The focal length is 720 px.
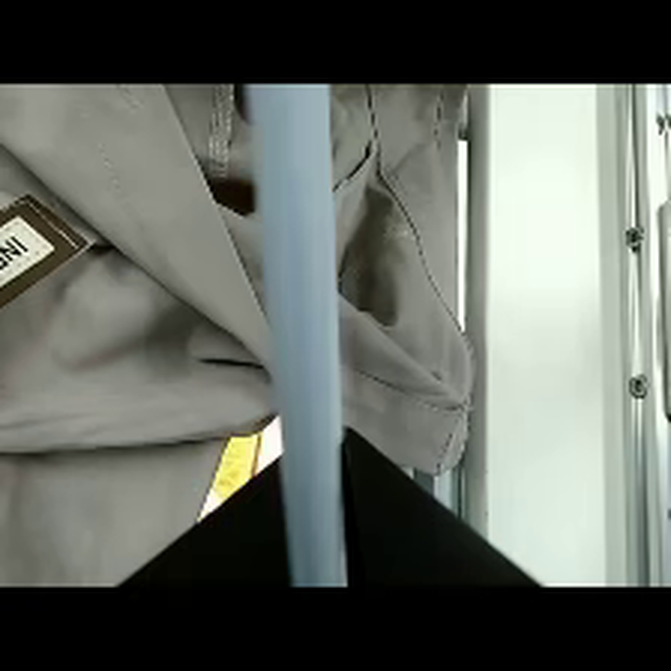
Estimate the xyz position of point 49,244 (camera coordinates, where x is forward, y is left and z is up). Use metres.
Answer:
(0.240, 0.088, 0.034)

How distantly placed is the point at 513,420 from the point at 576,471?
39 mm

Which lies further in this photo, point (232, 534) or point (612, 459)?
point (612, 459)

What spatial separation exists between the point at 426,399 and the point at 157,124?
0.14m

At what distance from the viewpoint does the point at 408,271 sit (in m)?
0.28

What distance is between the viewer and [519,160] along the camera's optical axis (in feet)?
1.05

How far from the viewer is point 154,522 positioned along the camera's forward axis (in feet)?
0.80

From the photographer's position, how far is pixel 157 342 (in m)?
0.25

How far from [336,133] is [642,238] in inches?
6.26

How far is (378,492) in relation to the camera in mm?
89

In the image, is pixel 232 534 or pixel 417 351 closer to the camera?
pixel 232 534

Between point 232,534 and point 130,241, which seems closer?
point 232,534

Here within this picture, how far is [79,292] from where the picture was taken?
24.1 cm

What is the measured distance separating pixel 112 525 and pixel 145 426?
0.115 feet

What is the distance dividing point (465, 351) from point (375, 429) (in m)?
0.05

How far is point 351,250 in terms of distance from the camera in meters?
0.28

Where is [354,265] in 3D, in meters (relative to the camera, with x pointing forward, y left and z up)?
(0.282, -0.016, 0.032)

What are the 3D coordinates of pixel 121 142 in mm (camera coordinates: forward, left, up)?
(246, 65, 70)

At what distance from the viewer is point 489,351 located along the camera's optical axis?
30.5 cm

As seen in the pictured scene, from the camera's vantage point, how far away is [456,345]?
0.28 m

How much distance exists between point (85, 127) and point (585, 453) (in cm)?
24.3
